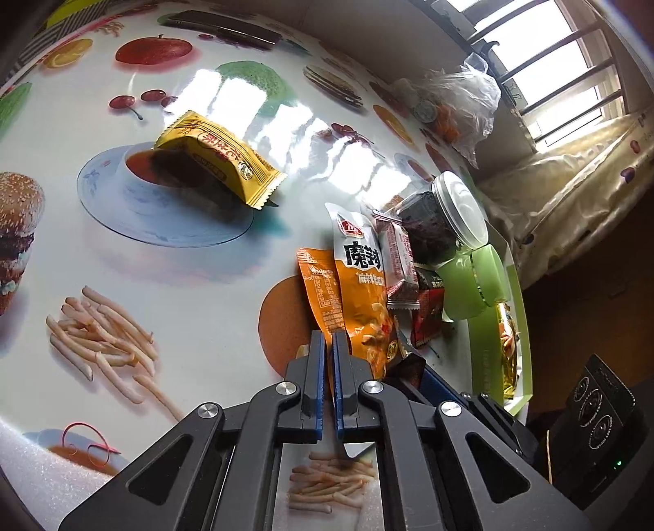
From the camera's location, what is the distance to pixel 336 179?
0.186 m

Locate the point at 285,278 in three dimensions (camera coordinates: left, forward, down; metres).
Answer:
(0.021, 0.134, 0.002)

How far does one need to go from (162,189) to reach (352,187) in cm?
14.1

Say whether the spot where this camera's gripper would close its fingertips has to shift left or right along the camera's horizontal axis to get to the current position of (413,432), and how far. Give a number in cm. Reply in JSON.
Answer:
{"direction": "right", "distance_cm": 2.5}

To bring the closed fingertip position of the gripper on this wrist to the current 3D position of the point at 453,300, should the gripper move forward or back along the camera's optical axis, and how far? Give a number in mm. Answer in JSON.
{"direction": "forward", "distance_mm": 54}

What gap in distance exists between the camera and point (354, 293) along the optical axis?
0.142 metres

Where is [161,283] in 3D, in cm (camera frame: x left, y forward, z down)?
(7.4, 9.6, 0.4)

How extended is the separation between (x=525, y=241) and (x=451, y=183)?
0.607 m

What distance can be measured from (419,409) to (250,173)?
0.447 feet

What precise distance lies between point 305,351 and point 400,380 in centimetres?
5.4

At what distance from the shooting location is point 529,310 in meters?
0.740

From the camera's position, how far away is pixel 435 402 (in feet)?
0.449

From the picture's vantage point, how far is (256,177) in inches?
5.15

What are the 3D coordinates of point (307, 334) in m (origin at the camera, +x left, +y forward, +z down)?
(0.009, 0.130, 0.032)

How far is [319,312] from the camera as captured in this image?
0.428 ft

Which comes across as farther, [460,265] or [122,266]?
[460,265]

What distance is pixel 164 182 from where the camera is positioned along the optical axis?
0.109m

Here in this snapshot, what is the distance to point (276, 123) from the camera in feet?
0.562

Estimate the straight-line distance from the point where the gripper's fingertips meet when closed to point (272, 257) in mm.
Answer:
52

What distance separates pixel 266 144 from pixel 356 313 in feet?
0.428

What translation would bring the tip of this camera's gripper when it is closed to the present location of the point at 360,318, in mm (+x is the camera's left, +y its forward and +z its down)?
(-20, 9, -10)

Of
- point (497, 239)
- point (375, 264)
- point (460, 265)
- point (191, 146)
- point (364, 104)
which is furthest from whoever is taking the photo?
point (497, 239)

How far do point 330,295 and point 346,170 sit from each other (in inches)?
4.56

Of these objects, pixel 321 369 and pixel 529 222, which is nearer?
pixel 321 369

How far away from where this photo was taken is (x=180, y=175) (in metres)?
0.116

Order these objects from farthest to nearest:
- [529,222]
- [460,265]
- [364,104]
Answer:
[529,222] > [364,104] > [460,265]
